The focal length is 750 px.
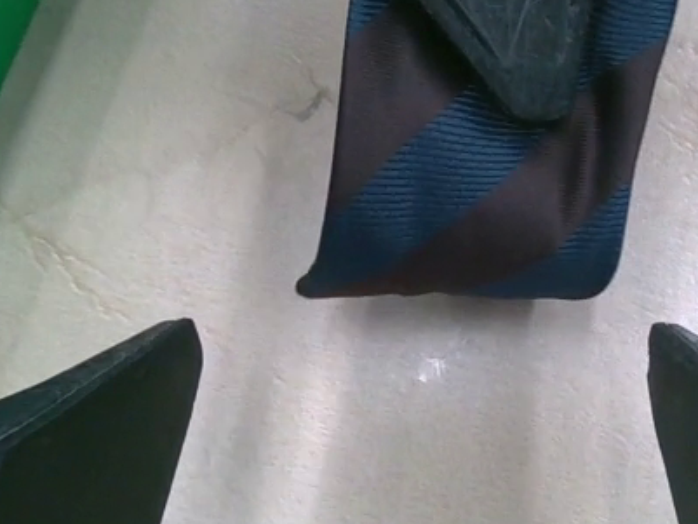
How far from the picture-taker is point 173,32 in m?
0.24

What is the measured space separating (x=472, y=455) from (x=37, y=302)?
5.12 inches

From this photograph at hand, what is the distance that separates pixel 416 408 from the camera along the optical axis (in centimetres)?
20.7

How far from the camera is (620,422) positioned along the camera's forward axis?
198mm

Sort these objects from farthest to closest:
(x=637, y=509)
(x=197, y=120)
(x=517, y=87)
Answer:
(x=197, y=120), (x=637, y=509), (x=517, y=87)

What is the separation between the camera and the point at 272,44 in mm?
234

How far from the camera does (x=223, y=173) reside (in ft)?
0.75

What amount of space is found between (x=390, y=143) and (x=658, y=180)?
0.10 m

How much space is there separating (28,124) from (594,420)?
0.19 m

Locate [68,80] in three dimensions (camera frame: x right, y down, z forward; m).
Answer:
(-0.085, -0.056, 0.241)

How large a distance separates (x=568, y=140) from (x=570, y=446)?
93mm

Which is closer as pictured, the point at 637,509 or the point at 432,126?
the point at 432,126

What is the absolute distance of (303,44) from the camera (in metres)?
0.23

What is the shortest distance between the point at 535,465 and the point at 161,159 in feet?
0.46

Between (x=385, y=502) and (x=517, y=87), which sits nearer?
(x=517, y=87)

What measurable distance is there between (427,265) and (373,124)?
0.03 meters

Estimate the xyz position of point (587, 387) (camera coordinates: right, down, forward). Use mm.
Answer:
(65, 34, 201)

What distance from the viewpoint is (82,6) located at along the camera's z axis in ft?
0.81

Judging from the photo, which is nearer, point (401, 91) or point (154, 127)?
point (401, 91)

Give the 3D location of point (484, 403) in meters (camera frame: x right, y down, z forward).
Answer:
(0.037, 0.038, 0.204)

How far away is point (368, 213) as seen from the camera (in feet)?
0.49

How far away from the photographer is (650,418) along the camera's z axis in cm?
19.7

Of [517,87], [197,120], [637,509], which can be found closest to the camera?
[517,87]
